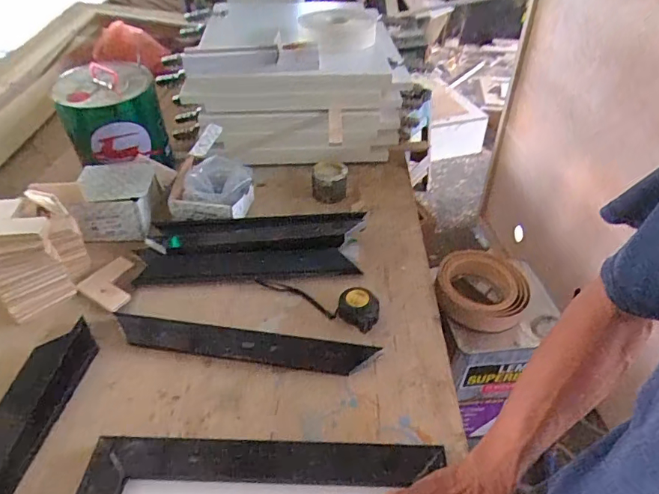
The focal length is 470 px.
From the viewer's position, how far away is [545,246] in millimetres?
1647

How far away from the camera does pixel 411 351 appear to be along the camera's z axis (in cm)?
67.6

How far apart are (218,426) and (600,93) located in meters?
1.22

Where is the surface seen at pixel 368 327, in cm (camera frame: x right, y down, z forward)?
(5.8, 12.0, 69.5)

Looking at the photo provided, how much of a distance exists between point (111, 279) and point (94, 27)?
101.7cm

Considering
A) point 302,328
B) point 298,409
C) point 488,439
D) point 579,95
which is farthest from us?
point 579,95

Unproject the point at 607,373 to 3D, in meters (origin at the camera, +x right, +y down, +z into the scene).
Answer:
(0.276, 0.125, 0.463)

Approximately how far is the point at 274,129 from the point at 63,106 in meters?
0.40

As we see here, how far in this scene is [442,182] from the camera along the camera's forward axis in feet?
7.57

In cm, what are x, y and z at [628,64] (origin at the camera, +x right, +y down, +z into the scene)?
(74.6, -45.5, 116.2)

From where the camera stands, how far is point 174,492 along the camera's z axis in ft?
1.74

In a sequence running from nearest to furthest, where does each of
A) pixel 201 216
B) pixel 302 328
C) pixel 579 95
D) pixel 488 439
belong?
pixel 488 439, pixel 302 328, pixel 201 216, pixel 579 95

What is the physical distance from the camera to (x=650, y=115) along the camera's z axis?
3.760 feet

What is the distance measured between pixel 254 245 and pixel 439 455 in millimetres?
427

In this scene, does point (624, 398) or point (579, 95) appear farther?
point (579, 95)

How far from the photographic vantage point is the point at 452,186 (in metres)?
2.30

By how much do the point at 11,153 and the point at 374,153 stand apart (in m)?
0.79

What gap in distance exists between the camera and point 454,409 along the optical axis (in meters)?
0.61

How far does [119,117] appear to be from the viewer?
2.948 ft

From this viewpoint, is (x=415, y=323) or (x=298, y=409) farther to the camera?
(x=415, y=323)

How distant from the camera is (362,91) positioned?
0.96 metres

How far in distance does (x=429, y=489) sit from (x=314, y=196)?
595 millimetres

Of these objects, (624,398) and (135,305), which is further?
(135,305)
